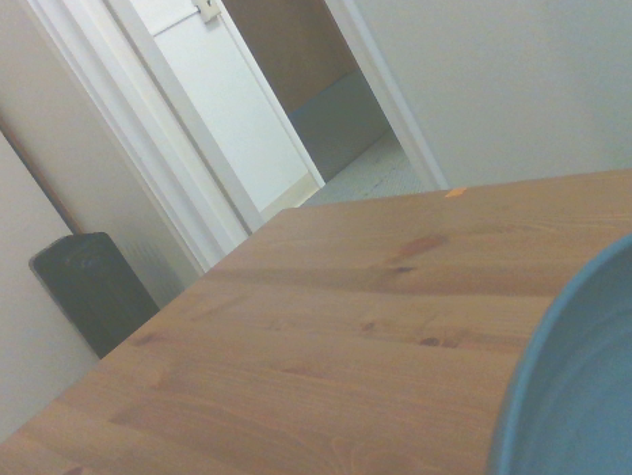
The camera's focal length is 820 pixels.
depth of the worktop at (293, 360)
(Unit: centimetres)
Answer:
66.2 centimeters
Work out how far the point at (285, 217) is from the camera's viewpoint. (Unit: centimetres)
Answer:
100.7 centimeters
Depth reading at the point at (450, 456), in centimetres?
Answer:
46.2 centimeters
Along the viewing direction, how far away is the point at (44, 14), in centimetres?
Answer:
191.1 centimeters
camera to the point at (23, 281) distance pls
(Unit: centimetres)
Answer:
242.5 centimeters
Given the point at (25, 185) and the point at (590, 198), return the one farther from the camera.
Answer:
the point at (25, 185)
the depth at the point at (265, 451), in centimetres?
Answer:
56.5 centimeters
Please estimate how far the worktop at (293, 360) lies from the point at (450, 456). (Unit: centimetres)
Answer:
22.2 centimeters
